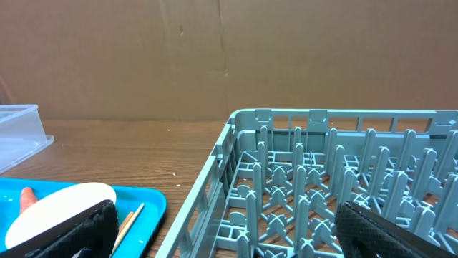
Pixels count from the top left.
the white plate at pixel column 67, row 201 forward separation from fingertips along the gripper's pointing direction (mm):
188
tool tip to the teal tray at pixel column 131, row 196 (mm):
336
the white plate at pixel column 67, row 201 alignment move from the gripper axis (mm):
left by 235, then down by 167
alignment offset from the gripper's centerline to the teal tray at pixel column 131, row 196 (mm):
left by 159, then down by 189
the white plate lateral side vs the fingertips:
left
